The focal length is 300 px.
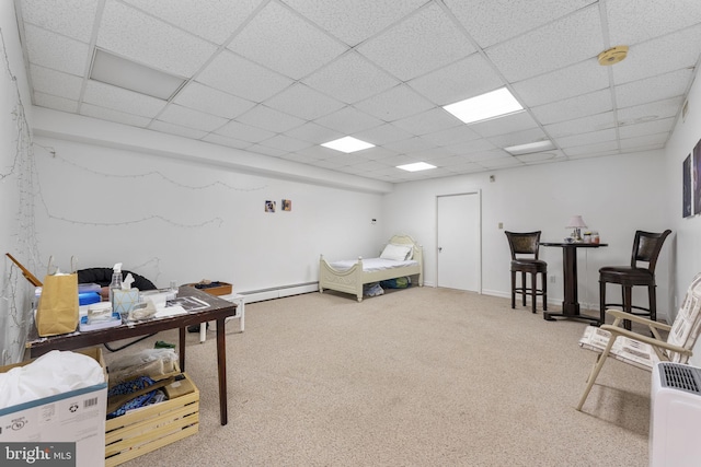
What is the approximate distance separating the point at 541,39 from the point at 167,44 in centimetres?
248

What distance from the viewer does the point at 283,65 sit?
88.0 inches

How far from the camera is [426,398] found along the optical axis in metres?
2.12

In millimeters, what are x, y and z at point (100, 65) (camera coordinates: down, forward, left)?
(-1301, 2281, 1930)

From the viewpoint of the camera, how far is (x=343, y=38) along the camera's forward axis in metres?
1.94

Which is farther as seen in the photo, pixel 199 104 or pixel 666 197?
pixel 666 197

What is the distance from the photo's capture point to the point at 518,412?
6.43 ft

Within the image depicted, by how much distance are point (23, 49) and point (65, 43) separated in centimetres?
35

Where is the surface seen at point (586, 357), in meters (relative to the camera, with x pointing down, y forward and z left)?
(1.18, 2.81, -2.25)

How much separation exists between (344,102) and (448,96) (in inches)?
38.0

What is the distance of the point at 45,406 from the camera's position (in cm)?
104

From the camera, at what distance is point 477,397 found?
2.13m

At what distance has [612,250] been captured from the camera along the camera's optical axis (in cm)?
445

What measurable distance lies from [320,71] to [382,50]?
1.75 feet

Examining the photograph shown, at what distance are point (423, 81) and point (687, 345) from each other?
2.42 m

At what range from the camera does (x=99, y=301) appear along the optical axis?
69.2 inches

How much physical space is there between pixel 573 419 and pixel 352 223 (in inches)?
204

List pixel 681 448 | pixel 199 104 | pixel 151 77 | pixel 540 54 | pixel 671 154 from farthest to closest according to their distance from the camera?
pixel 671 154
pixel 199 104
pixel 151 77
pixel 540 54
pixel 681 448

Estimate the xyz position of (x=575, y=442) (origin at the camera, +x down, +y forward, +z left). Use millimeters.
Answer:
(1194, 1688, -1285)

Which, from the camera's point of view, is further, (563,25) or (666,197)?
(666,197)

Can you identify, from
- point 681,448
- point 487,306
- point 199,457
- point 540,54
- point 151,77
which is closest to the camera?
point 681,448

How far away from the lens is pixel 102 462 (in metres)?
1.20

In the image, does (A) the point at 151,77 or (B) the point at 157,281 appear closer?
(A) the point at 151,77
